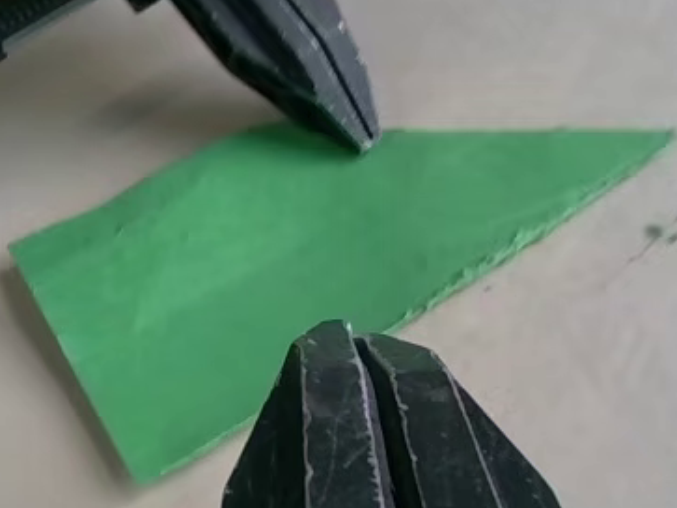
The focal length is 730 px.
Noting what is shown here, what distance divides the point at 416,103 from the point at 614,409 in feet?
0.316

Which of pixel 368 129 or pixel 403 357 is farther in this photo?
pixel 368 129

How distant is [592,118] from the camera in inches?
7.48

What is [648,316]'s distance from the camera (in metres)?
0.158

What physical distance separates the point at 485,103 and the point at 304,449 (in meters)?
0.149

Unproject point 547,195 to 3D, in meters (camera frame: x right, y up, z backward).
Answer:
(0.050, 0.014, -0.179)

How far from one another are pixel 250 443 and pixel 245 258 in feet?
0.346

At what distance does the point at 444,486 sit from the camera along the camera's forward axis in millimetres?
64

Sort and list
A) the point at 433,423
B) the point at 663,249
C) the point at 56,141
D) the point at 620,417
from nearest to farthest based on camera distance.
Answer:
the point at 433,423, the point at 620,417, the point at 663,249, the point at 56,141

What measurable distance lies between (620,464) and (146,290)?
110mm

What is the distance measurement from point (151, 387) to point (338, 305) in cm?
4.5

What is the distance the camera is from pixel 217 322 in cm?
16.7

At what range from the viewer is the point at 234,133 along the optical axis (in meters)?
0.207

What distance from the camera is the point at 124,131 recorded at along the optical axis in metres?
0.213

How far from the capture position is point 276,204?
0.187 m

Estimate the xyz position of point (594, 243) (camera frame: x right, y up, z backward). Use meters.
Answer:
(0.059, 0.002, -0.170)

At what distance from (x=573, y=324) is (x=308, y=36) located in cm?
9.3

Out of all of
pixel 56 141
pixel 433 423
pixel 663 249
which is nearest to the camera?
pixel 433 423

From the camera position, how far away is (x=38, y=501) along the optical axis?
0.148 m

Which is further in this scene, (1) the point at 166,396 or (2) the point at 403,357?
(1) the point at 166,396

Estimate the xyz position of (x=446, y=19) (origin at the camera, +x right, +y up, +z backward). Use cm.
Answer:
(3.2, 7.0, -21.9)

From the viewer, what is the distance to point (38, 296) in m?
0.176

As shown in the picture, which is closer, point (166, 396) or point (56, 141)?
point (166, 396)
